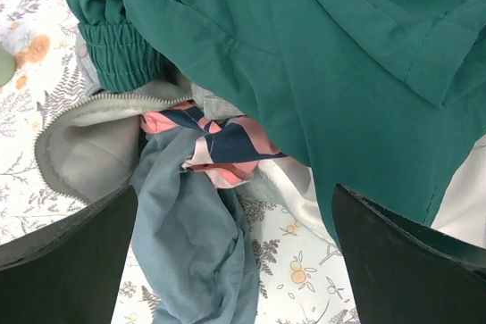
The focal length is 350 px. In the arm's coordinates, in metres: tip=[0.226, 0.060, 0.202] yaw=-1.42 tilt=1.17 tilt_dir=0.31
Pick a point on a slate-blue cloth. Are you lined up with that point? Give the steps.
Slate-blue cloth: pixel (190, 238)
Going straight down, the gripper lands at: (298, 220)
Gap right in the image ≈ -0.083 m
Gap up in the image ≈ -0.014 m
Image right, in the arm's axes = (cos(yaw), sin(yaw)) = (cos(-1.42), sin(-1.42)) = (0.150, -0.989)
Image up, in the arm's axes = (-sin(yaw), cos(yaw)) = (0.989, 0.150)
Move = gap right * image right + gap up * image up = -0.083 * (0.150, -0.989) + (-0.014) * (0.989, 0.150) = (-0.026, 0.080) m
New position = tip + move = (0.226, 0.060) + (-0.026, 0.080) = (0.200, 0.140) m
Length of the move = sqrt((-0.026)^2 + 0.080^2) = 0.084 m
Lined up (within 0.02 m)? 0.084 >= 0.02, so no
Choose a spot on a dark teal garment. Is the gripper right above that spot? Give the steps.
Dark teal garment: pixel (373, 53)
Going straight down, the gripper lands at: (298, 220)
Gap right in the image ≈ 0.064 m
Gap up in the image ≈ 0.065 m
Image right, in the arm's axes = (cos(yaw), sin(yaw)) = (cos(-1.42), sin(-1.42)) = (0.150, -0.989)
Image up, in the arm's axes = (-sin(yaw), cos(yaw)) = (0.989, 0.150)
Move = gap right * image right + gap up * image up = 0.064 * (0.150, -0.989) + 0.065 * (0.989, 0.150) = (0.074, -0.054) m
New position = tip + move = (0.226, 0.060) + (0.074, -0.054) = (0.300, 0.006) m
Length of the move = sqrt(0.074^2 + (-0.054)^2) = 0.092 m
Lined up (within 0.02 m)? 0.092 >= 0.02, so no
